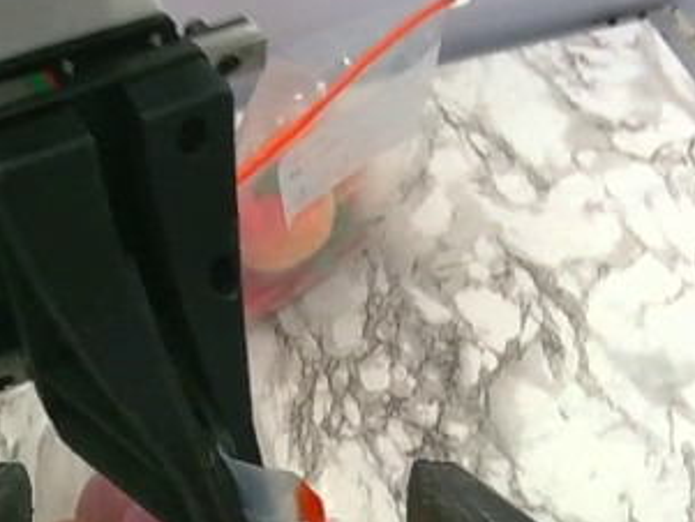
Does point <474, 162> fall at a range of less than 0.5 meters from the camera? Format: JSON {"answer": false}
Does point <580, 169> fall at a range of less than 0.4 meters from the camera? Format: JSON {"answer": false}
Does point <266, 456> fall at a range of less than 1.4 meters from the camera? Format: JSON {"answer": true}
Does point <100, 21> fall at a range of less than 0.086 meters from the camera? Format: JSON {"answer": false}
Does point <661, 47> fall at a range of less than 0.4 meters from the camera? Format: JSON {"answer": false}
